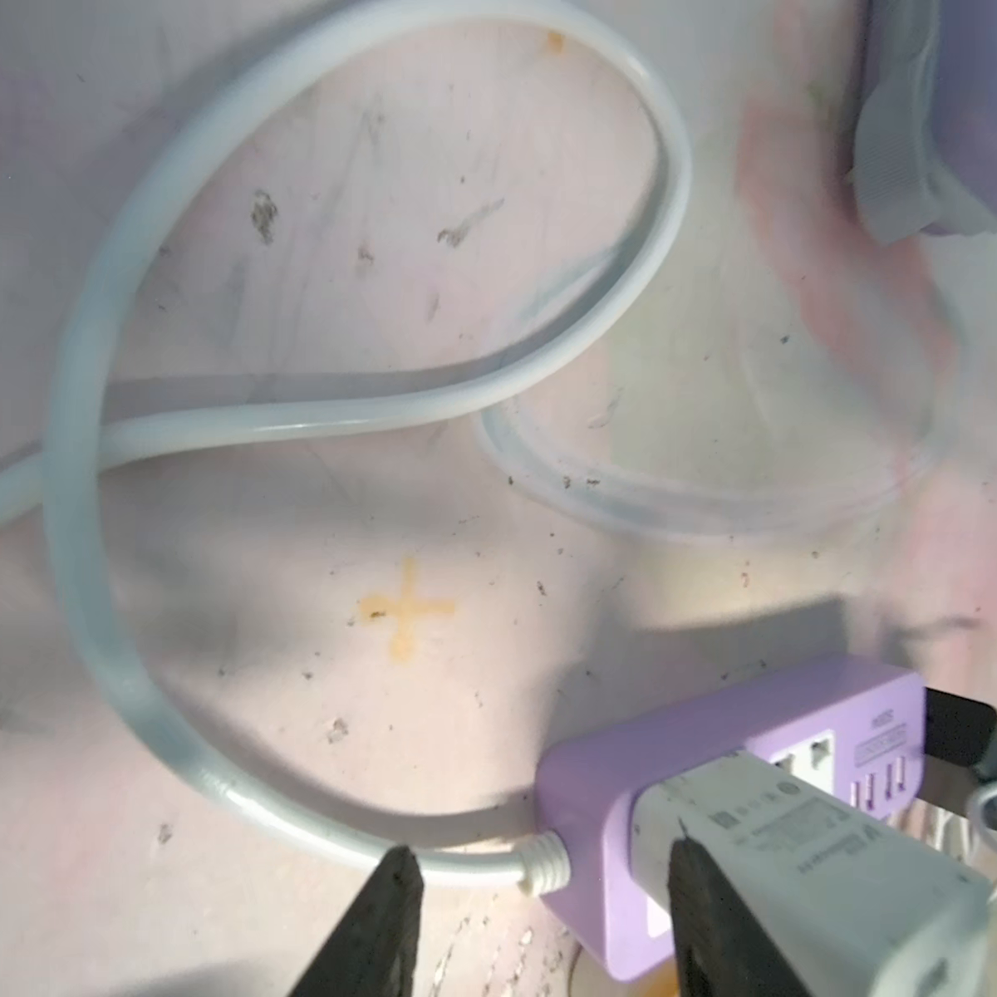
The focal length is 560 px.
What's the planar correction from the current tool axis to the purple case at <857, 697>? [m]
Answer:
0.108 to the right, then 0.045 down
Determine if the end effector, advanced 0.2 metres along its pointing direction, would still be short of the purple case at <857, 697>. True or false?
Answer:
false
